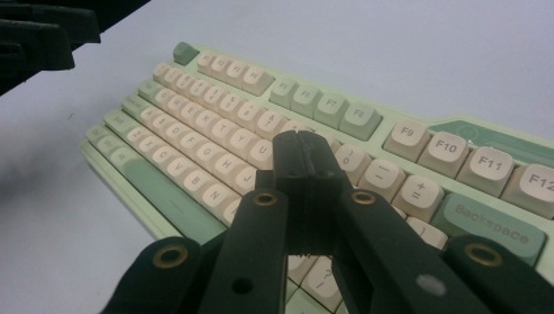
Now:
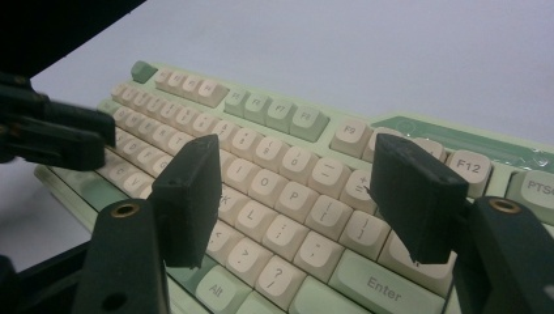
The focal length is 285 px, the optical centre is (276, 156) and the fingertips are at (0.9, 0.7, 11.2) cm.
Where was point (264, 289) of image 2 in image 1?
[313, 289]
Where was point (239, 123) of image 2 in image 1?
[286, 115]
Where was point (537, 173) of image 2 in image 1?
out of view
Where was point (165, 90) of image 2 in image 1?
[207, 74]
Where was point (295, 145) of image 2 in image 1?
[346, 143]
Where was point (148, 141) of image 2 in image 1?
[190, 126]
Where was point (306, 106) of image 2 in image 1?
[359, 102]
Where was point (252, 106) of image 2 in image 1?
[301, 98]
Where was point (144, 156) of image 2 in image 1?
[187, 141]
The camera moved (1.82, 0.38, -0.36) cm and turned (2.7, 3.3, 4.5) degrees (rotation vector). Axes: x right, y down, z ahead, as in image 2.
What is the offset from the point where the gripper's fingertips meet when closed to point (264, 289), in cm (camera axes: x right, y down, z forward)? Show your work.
Match in image 1: (313, 289)
Lens distortion: small
With the camera's turn undone = (313, 289) rotated by (-2.7, -3.3, -4.5) degrees = (308, 302)
Shift in x = 308 − 264 = 44 px
Pixels from centre = 308 − 276 = 32 px
Depth = (focal length × move right − pixels from centre × move ahead) / shift = (285 × 1.82 − 32 × (-0.36)) / 44 = (518.7 − (-11.52)) / 44 = 530.22 / 44 = 12.1 cm
Right of the camera = (x − centre x) × depth / focal length = (264 − 276) × 12.1 / 285 = -0.5 cm
Down from the camera = (y − centre y) × depth / focal length = (289 − 156) × 12.1 / 285 = 5.6 cm
From the fingertips = (right, down, depth) − fingertips = (-0.5, 5.6, 12.1) − (0.9, 0.7, 11.2) = (-1.4, 4.9, 0.9) cm
If I closed now, would that point be between the fingertips? no
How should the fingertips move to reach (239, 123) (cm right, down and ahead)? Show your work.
Match in image 1: (286, 115)
Lens distortion: small
With the camera's turn undone = (286, 115) rotated by (-2.7, -3.3, -4.5) degrees = (267, 129)
Shift in x = 267 − 239 = 28 px
Pixels from centre = 267 − 276 = -9 px
Depth = (focal length × move right − pixels from centre × move ahead) / shift = (285 × 1.82 − (-9) × (-0.36)) / 28 = (518.7 − 3.24) / 28 = 515.46 / 28 = 18.4 cm
Right of the camera = (x − centre x) × depth / focal length = (239 − 276) × 18.4 / 285 = -2.4 cm
Down from the camera = (y − centre y) × depth / focal length = (123 − 156) × 18.4 / 285 = -2.1 cm
From the fingertips = (right, down, depth) − fingertips = (-2.4, -2.1, 18.4) − (0.9, 0.7, 11.2) = (-3.3, -2.8, 7.2) cm
If I closed now, would that point be between the fingertips? no
